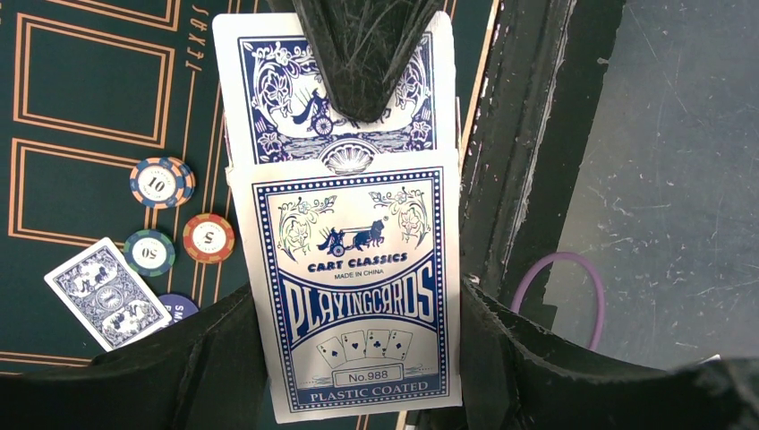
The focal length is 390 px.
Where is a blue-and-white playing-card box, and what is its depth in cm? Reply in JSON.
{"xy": [344, 185], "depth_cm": 10.7}
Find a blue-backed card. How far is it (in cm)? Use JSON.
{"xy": [98, 287], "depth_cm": 32.2}
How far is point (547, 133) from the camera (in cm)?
35.4
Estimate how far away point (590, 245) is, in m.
0.38
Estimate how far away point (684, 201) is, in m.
0.39
